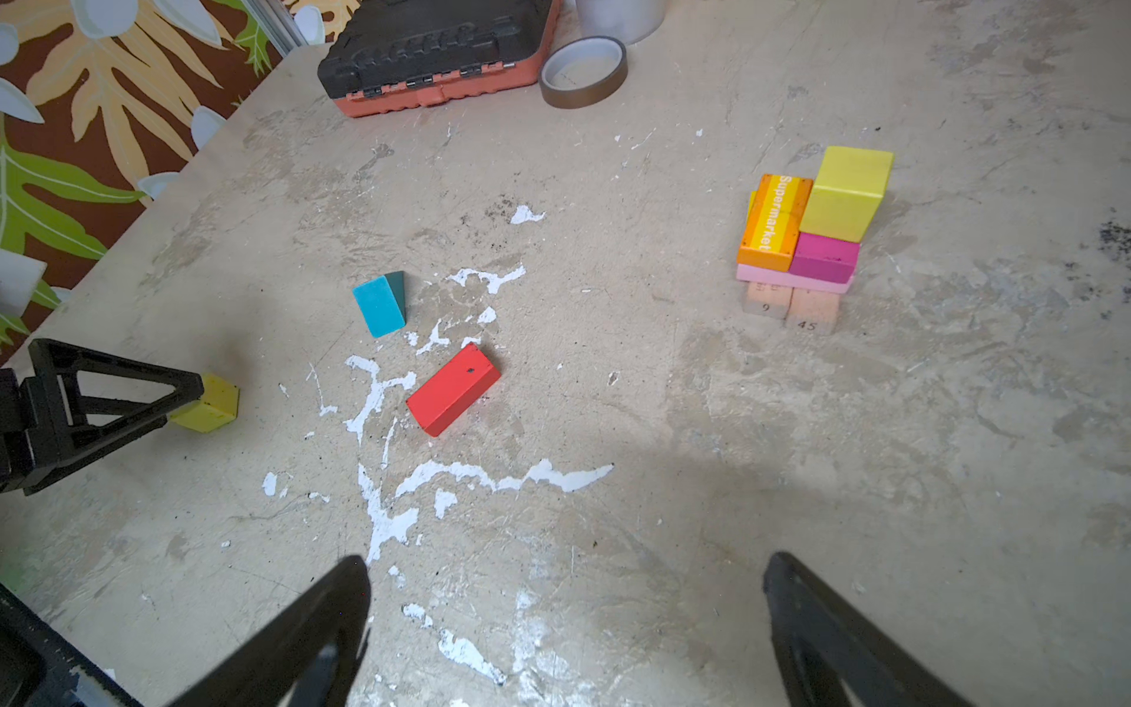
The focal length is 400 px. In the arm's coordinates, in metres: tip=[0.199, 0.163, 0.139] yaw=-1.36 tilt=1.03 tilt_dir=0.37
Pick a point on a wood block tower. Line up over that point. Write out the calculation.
Wood block tower: at (807, 239)
Where the gripper would land: (626, 592)
Offset right in the picture ≈ 0.120 m
Offset up in the picture ≈ 0.154 m
Picture right, in the arm's axes = (cos(yaw), sin(yaw)) = (cos(-1.36), sin(-1.36)) = (0.209, -0.978)
Picture up, in the arm's axes = (-sin(yaw), cos(yaw)) = (0.978, 0.209)
Move = offset right × picture right + offset up × picture up = 0.120 × (0.209, -0.978) + 0.154 × (0.978, 0.209) = (0.176, -0.085) m
New position = tip + move = (0.199, 0.163) + (0.176, -0.085) = (0.375, 0.078) m
Distance to move = √(0.176² + (-0.085)²) = 0.195 m
Lined up before the move (within 0.02 m)? 0.195 ≥ 0.02, so no
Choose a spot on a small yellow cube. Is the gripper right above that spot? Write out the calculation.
Small yellow cube: at (208, 403)
Where the gripper would land: (626, 592)
Offset right in the picture ≈ -0.304 m
Offset up in the picture ≈ 0.121 m
Picture right, in the arm's axes = (cos(yaw), sin(yaw)) = (cos(-1.36), sin(-1.36)) = (0.209, -0.978)
Picture up, in the arm's axes = (-sin(yaw), cos(yaw)) = (0.978, 0.209)
Move = offset right × picture right + offset up × picture up = -0.304 × (0.209, -0.978) + 0.121 × (0.978, 0.209) = (0.055, 0.323) m
New position = tip + move = (0.199, 0.163) + (0.055, 0.323) = (0.254, 0.486) m
Distance to move = √(0.055² + 0.323²) = 0.328 m
Lined up (within 0.02 m)? 0.328 ≥ 0.02, so no
